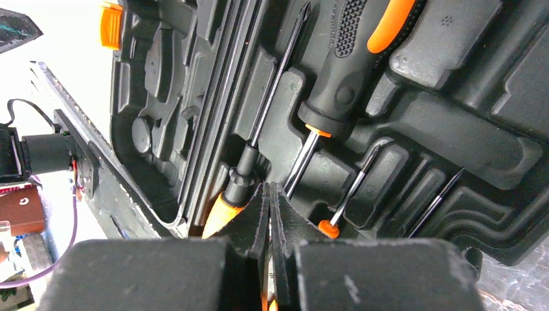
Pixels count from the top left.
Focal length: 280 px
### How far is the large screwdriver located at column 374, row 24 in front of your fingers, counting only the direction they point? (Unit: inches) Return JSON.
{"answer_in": 1.0}

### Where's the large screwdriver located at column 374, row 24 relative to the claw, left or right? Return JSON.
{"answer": "right"}

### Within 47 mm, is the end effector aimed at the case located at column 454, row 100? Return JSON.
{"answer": false}

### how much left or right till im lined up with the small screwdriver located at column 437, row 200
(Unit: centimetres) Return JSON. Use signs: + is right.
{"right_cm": 6.6}

